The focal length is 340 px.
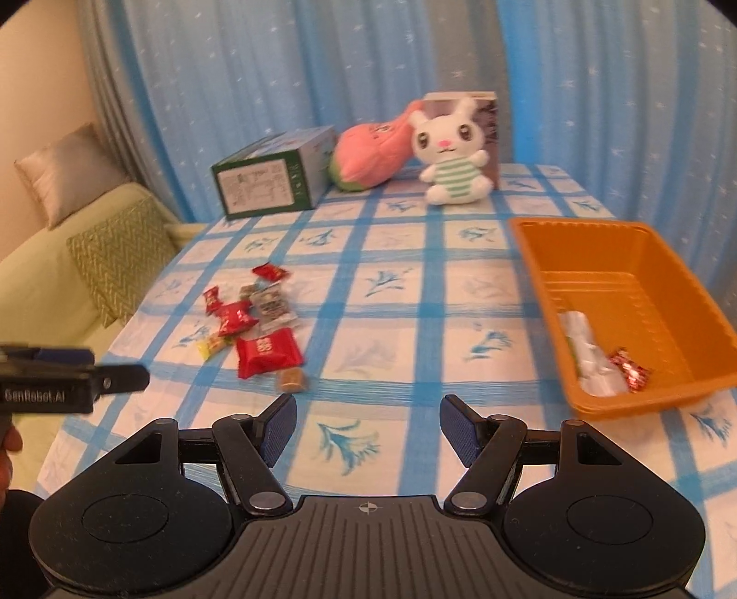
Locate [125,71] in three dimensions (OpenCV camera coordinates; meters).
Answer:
(-0.998, -1.021, 0.869)

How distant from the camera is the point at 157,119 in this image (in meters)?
1.033

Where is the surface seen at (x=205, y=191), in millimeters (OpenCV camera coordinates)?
(-672, -528, 1253)

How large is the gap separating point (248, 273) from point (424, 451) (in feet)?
1.225

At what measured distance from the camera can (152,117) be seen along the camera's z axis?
41.39 inches

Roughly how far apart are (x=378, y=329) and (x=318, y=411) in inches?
4.50

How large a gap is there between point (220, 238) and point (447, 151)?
44.4cm

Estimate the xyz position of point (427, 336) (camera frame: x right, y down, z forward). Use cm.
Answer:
(6.1, 1.8, 35.0)

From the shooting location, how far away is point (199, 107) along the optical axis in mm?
977

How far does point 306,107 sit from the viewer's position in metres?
0.845

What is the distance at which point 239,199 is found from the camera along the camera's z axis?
643 mm

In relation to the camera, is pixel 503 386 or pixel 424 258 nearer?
pixel 503 386

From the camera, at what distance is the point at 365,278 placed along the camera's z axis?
1.449 ft

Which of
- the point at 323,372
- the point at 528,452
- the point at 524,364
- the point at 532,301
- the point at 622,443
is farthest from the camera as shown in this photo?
the point at 532,301

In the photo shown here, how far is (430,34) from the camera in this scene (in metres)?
0.566

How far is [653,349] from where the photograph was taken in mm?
273

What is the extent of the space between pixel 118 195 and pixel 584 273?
5.179 ft

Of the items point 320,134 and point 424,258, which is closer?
point 424,258

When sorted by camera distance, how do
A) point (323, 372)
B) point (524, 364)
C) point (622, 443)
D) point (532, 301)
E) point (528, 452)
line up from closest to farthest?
point (528, 452)
point (622, 443)
point (524, 364)
point (323, 372)
point (532, 301)

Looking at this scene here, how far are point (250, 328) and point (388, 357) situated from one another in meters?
0.175

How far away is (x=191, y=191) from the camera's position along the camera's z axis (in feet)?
4.146

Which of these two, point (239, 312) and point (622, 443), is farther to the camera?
point (239, 312)

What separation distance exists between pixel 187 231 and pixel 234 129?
46.0 centimetres
